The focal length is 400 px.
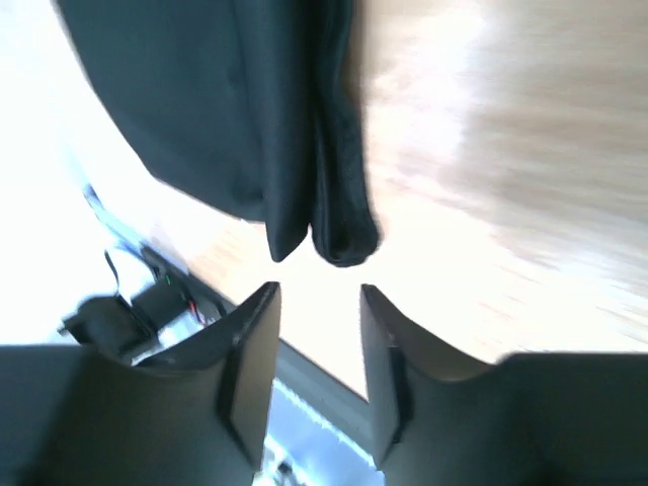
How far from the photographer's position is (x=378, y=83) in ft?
0.51

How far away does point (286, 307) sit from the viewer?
0.36m

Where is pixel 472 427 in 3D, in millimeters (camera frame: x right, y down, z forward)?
(17, 22, 46)

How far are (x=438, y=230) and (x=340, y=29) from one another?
0.09 m

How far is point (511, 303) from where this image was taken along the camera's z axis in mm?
174

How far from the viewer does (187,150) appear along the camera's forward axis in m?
0.25

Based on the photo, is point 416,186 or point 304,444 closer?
point 416,186

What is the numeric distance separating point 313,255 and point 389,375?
0.627 ft

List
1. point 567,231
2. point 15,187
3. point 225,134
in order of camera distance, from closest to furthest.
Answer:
1. point 567,231
2. point 225,134
3. point 15,187

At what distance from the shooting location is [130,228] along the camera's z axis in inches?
24.36

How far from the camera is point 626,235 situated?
0.407ft

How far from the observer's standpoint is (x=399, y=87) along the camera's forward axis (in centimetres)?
15.0

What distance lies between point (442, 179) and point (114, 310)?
45.0 centimetres

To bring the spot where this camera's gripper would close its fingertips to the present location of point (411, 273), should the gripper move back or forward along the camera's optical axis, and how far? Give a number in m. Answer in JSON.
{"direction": "forward", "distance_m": 0.060}

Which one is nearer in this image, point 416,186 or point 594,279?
point 594,279

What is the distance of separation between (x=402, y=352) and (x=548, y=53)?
95mm

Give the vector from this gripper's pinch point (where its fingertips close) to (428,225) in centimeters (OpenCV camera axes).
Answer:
(5.0, -2.6, 3.2)

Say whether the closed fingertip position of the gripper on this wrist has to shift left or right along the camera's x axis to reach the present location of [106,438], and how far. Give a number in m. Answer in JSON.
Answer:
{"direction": "left", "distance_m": 0.019}

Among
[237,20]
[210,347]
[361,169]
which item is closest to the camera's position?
[210,347]

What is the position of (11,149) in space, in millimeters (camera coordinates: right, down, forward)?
(-481, -143, 600)

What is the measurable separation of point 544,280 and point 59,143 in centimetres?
73.9

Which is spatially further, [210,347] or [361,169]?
[361,169]

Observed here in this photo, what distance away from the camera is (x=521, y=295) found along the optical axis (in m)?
0.17

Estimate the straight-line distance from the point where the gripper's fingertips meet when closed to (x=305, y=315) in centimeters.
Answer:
19.5

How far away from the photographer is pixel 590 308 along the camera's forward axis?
0.15m

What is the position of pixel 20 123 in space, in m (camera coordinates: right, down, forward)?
(-0.464, -0.182, 0.597)

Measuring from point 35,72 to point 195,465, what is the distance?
23.26 inches
